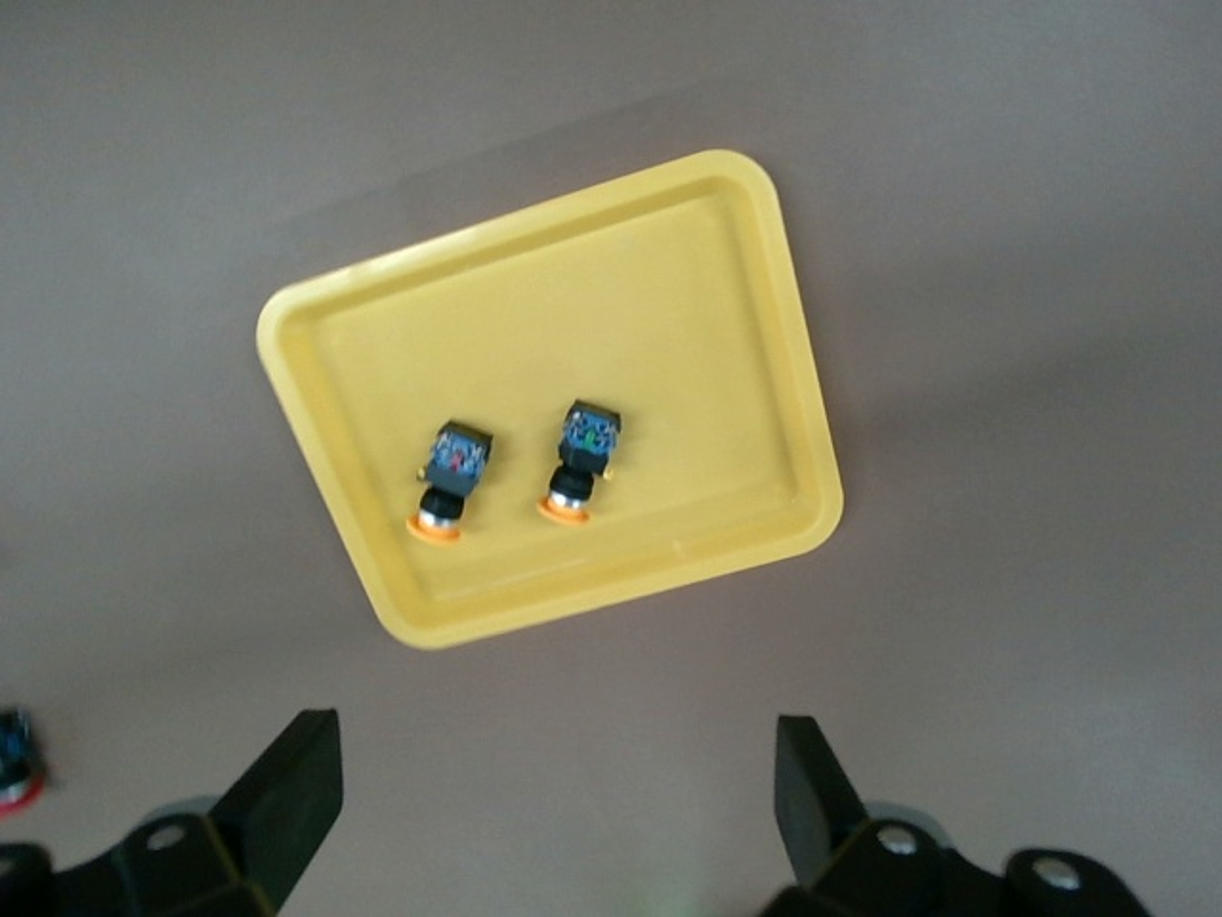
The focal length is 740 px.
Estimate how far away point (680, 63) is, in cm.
43.6
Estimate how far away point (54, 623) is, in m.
0.562
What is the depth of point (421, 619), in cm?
53.4
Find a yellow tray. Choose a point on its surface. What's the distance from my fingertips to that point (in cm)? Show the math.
Where the fingertips would meet: at (567, 730), depth ~ 16.4 cm
Yellow tray: at (638, 295), depth ~ 48.0 cm
Forward = object depth - fingertip depth = 48.0 - 16.4 = 31.6 cm
Right of the fingertips ~ 2.6 cm
Down from the fingertips ~ -16.8 cm
Total distance = sqrt(forward**2 + right**2 + down**2) = sqrt(31.6**2 + 2.6**2 + (-16.8)**2) = 35.9 cm
